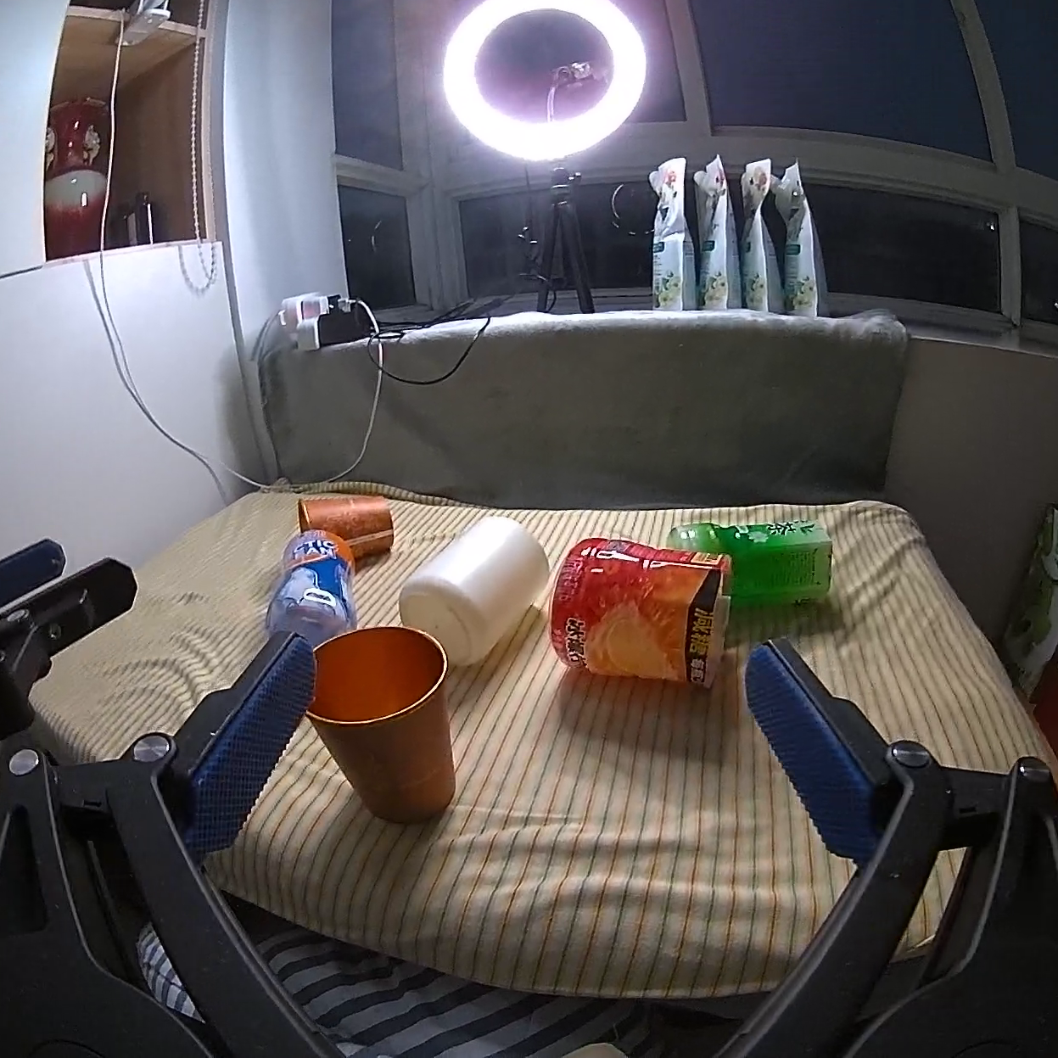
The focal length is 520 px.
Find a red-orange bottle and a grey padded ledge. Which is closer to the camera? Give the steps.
Red-orange bottle: pixel (639, 622), depth ≈ 27.3 cm
Grey padded ledge: pixel (609, 397), depth ≈ 57.1 cm
Comparison: 27.3 < 57.1
Closer: red-orange bottle
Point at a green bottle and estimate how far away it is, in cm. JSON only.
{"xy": [762, 562], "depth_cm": 33.6}
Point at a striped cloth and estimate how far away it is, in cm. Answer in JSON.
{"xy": [609, 804], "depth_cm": 22.5}
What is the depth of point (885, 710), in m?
0.238
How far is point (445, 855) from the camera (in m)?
0.202
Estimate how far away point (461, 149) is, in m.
1.174
